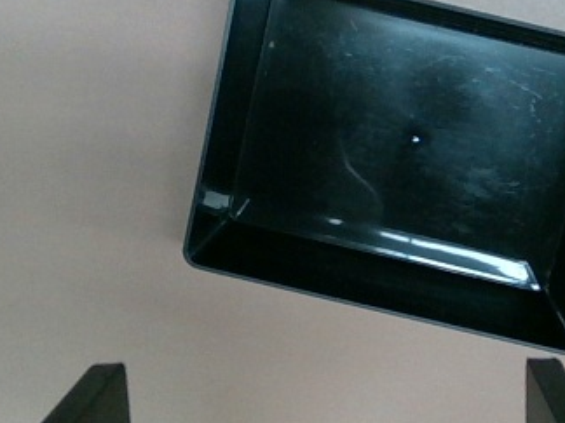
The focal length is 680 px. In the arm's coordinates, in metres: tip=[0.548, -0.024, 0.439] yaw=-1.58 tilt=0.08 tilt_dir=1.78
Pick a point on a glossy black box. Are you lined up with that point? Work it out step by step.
Glossy black box: at (421, 150)
Going straight down, the gripper lands at: (393, 126)
Gap right in the image ≈ 0.025 m
Gap up in the image ≈ -0.022 m
Image right, in the arm's axes = (cos(yaw), sin(yaw)) = (cos(-1.58), sin(-1.58)) = (-0.009, -1.000)
Image up, in the arm's axes = (-sin(yaw), cos(yaw)) = (1.000, -0.009)
Move = gap right × image right + gap up × image up = 0.025 × (-0.009, -1.000) + (-0.022) × (1.000, -0.009) = (-0.022, -0.025) m
New position = tip + move = (0.548, -0.024) + (-0.022, -0.025) = (0.526, -0.049) m
Length of the move = √((-0.022)² + (-0.025)²) = 0.033 m
Lined up (within 0.02 m)? 0.033 ≥ 0.02, so no
